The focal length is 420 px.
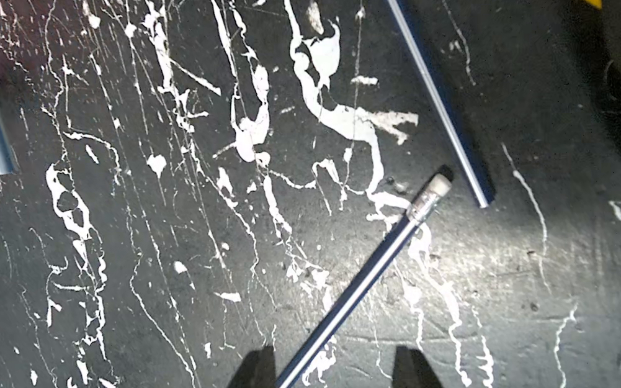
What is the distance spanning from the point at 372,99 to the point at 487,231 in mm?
64

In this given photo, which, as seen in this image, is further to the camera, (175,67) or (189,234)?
(189,234)

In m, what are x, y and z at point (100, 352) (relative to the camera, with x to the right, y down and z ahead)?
(-0.122, 0.084, 0.267)

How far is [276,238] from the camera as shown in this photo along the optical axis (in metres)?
0.196

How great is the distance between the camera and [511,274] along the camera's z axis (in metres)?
0.157

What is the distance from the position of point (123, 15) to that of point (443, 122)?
0.158 m

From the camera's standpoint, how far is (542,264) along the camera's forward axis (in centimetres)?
15.1

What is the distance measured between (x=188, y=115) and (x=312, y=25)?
0.242 ft

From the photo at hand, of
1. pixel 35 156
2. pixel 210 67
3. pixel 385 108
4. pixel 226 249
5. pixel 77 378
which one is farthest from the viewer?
pixel 77 378

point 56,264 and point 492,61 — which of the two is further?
point 56,264

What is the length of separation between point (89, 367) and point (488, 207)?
0.817 feet

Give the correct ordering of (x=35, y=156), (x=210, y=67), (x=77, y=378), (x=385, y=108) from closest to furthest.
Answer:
(x=385, y=108) → (x=210, y=67) → (x=35, y=156) → (x=77, y=378)

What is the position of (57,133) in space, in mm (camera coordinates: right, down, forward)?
(-139, -33, 237)

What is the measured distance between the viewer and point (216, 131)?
19.4cm

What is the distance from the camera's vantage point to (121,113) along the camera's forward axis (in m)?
0.215

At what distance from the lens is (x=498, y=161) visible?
5.80 inches

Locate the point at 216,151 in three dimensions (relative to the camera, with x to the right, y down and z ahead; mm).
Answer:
(-44, -19, 197)

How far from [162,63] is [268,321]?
0.125 metres

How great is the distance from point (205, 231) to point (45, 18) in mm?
136

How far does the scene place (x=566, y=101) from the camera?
5.25 inches

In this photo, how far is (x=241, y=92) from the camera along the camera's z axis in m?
0.183

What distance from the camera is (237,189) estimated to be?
0.197 meters

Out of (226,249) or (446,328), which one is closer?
(446,328)
